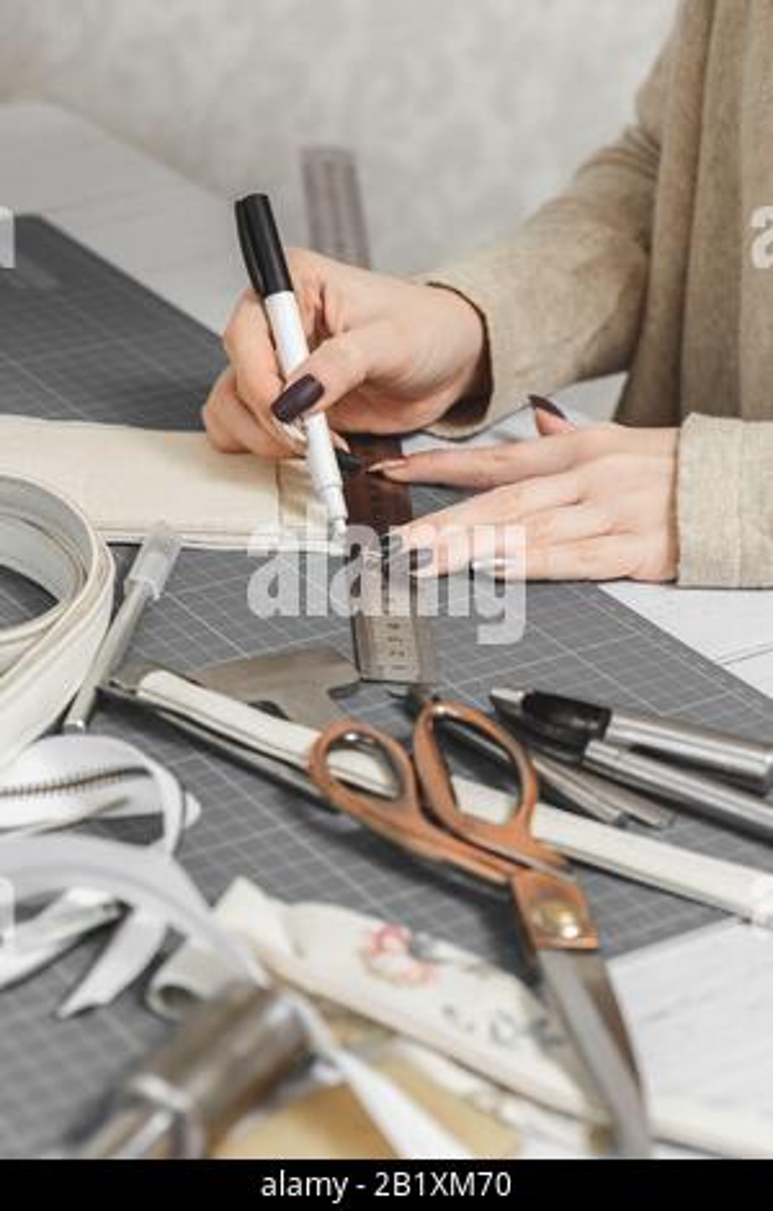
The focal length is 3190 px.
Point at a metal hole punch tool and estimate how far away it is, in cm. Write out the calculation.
Position in the image: (202, 1080)
Opposite edges: (70, 1158), (292, 1008)
Span in the image = sqrt((292 - 70)**2 + (1158 - 1008)**2) = 268 px
Physical span ~ 8.3 cm
Depth = focal length * physical span / span in the image = 3190 * 8.3 / 268 = 98.8 cm
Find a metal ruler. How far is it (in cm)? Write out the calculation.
Position in the image: (367, 493)
Opposite edges: (325, 148), (403, 684)
Span in the image = sqrt((403 - 325)**2 + (684 - 148)**2) = 542 px
Physical span ~ 23.0 cm
Depth = focal length * physical span / span in the image = 3190 * 23.0 / 542 = 135.4 cm
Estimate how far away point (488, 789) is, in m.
1.139
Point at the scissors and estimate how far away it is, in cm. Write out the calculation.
Position in the image: (501, 867)
Opposite edges: (356, 722), (650, 1155)
Span in the image = sqrt((650 - 356)**2 + (1155 - 722)**2) = 523 px
Physical span ~ 17.9 cm
Depth = focal length * physical span / span in the image = 3190 * 17.9 / 523 = 109.2 cm
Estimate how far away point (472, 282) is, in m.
1.486
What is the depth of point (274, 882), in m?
1.114
